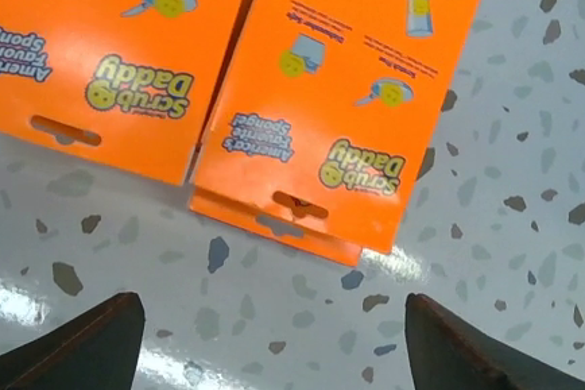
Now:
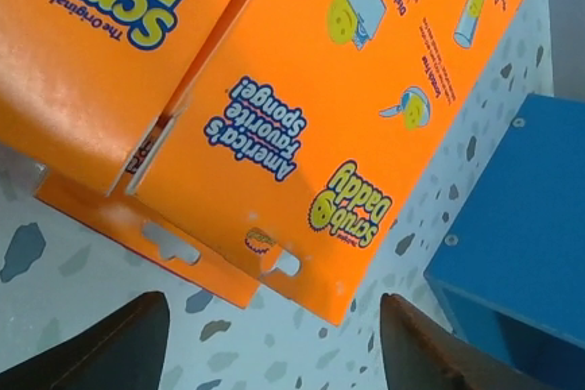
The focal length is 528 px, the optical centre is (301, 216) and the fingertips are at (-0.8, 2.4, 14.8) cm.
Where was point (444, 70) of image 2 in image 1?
[410, 59]
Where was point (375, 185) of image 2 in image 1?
[377, 150]
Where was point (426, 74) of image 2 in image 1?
[390, 67]
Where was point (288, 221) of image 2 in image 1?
[302, 185]
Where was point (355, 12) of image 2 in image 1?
[299, 56]
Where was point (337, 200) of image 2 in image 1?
[342, 166]
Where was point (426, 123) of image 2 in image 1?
[411, 97]
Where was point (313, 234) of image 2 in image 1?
[329, 191]
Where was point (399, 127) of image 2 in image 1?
[381, 107]
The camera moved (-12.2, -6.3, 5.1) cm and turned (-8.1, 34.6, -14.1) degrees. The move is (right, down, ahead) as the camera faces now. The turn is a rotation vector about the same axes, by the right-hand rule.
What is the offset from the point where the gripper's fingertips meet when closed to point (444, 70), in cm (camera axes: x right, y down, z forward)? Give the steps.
Match in image 1: (410, 59)
Lens distortion: small
With the camera's turn undone = (410, 59) rotated by (8.1, -34.6, 14.1) degrees = (129, -43)
Shift in x = 129 - 444 = -315 px
Pixels from centre = 129 - 301 = -172 px
Depth = (focal length * move right - pixels from centre * move ahead) / shift = (528 * (-12.2) - (-172) * 5.1) / (-315) = (-6441.6 - (-877.2)) / (-315) = -5564.4 / (-315) = 17.7 cm
Right of the camera = (x - centre x) * depth / focal length = (444 - 301) * 17.7 / 528 = 4.8 cm
Down from the camera = (y - centre y) * depth / focal length = (70 - 216) * 17.7 / 528 = -4.9 cm
From the fingertips = (right, down, depth) - fingertips = (4.8, -4.9, 17.7) - (-0.8, 2.4, 14.8) = (5.6, -7.3, 2.9) cm
Between the fingers? no
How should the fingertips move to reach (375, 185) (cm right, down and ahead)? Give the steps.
Match in image 1: (377, 150)
Lens distortion: small
With the camera's turn undone = (377, 150) rotated by (8.1, -34.6, 14.1) degrees = (67, 40)
Shift in x = 67 - 375 = -308 px
Pixels from centre = 67 - 301 = -234 px
Depth = (focal length * move right - pixels from centre * move ahead) / shift = (528 * (-12.2) - (-234) * 5.1) / (-308) = (-6441.6 - (-1193.4)) / (-308) = -5248.2 / (-308) = 17.0 cm
Right of the camera = (x - centre x) * depth / focal length = (375 - 301) * 17.0 / 528 = 2.4 cm
Down from the camera = (y - centre y) * depth / focal length = (185 - 216) * 17.0 / 528 = -1.0 cm
From the fingertips = (right, down, depth) - fingertips = (2.4, -1.0, 17.0) - (-0.8, 2.4, 14.8) = (3.2, -3.4, 2.2) cm
Between the fingers? no
